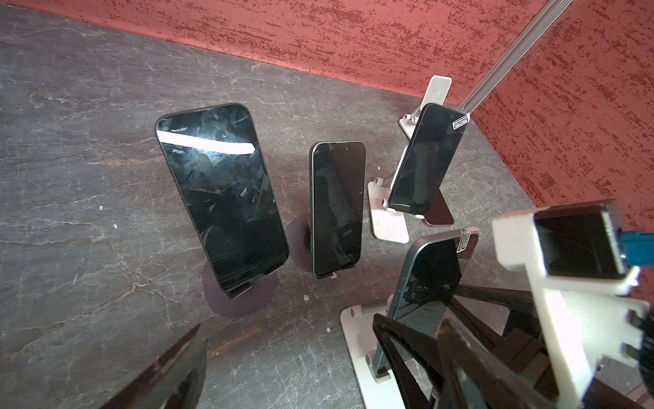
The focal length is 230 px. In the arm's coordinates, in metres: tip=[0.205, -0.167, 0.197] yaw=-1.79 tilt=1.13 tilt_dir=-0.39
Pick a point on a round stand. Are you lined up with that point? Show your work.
Round stand: at (235, 307)
Going straight down, the gripper lands at: (264, 362)
Error right in the image ≈ -0.040 m
Error up in the image ≈ 0.047 m
Image right, in the arm's axes = (cos(yaw), sin(yaw)) = (cos(-1.79), sin(-1.79)) = (-0.217, -0.976)
Image up, in the arm's axes = (-sin(yaw), cos(yaw)) = (0.976, -0.217)
Move = error right × image right + error up × image up = -0.040 × (-0.217, -0.976) + 0.047 × (0.976, -0.217) = (0.055, 0.029) m
Goal = tip + move = (0.205, -0.167) + (0.055, 0.029) = (0.260, -0.138) m
Length of the move = √(0.055² + 0.029²) = 0.062 m
Lined up (within 0.02 m)? 0.062 ≥ 0.02, so no
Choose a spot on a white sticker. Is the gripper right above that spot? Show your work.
White sticker: at (464, 120)
Going straight down, the gripper lands at: (264, 362)
Error right in the image ≈ 0.212 m
Error up in the image ≈ 0.254 m
Image right, in the arm's axes = (cos(yaw), sin(yaw)) = (cos(-1.79), sin(-1.79)) = (-0.217, -0.976)
Image up, in the arm's axes = (-sin(yaw), cos(yaw)) = (0.976, -0.217)
Move = error right × image right + error up × image up = 0.212 × (-0.217, -0.976) + 0.254 × (0.976, -0.217) = (0.202, -0.262) m
Goal = tip + move = (0.205, -0.167) + (0.202, -0.262) = (0.407, -0.429) m
Length of the move = √(0.202² + (-0.262)²) = 0.331 m
Lined up (within 0.02 m)? 0.331 ≥ 0.02, so no
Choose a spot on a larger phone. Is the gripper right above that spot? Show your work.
Larger phone: at (439, 131)
Going straight down, the gripper lands at: (264, 362)
Error right in the image ≈ 0.182 m
Error up in the image ≈ 0.242 m
Image right, in the arm's axes = (cos(yaw), sin(yaw)) = (cos(-1.79), sin(-1.79)) = (-0.217, -0.976)
Image up, in the arm's axes = (-sin(yaw), cos(yaw)) = (0.976, -0.217)
Move = error right × image right + error up × image up = 0.182 × (-0.217, -0.976) + 0.242 × (0.976, -0.217) = (0.197, -0.230) m
Goal = tip + move = (0.205, -0.167) + (0.197, -0.230) = (0.402, -0.397) m
Length of the move = √(0.197² + (-0.230)²) = 0.303 m
Lined up (within 0.02 m)? 0.303 ≥ 0.02, so no
